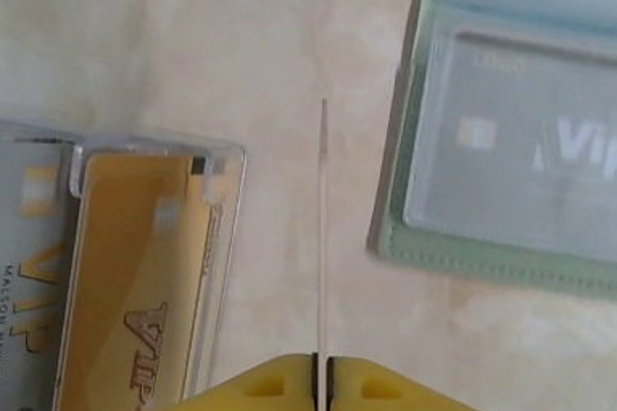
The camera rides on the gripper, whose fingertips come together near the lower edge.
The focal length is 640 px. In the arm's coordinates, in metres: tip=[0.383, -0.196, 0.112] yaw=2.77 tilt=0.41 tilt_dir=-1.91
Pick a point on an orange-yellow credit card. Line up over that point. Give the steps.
Orange-yellow credit card: pixel (145, 213)
Spot straight below the gripper: (328, 262)
Offset right in the image ~ -0.045 m
Offset up in the image ~ 0.018 m
Image right, in the arm's axes = (cos(yaw), sin(yaw)) = (cos(2.77), sin(2.77)) = (-0.932, 0.363)
Image up, in the arm's axes = (-sin(yaw), cos(yaw)) = (-0.363, -0.932)
Move = offset right * image right + offset up * image up = -0.045 * (-0.932, 0.363) + 0.018 * (-0.363, -0.932) = (0.035, -0.033) m
New position = tip + move = (0.383, -0.196) + (0.035, -0.033) = (0.418, -0.229) m
Distance to move = sqrt(0.035**2 + (-0.033)**2) = 0.048 m
Lined up already (within 0.02 m)? 0.048 >= 0.02, so no
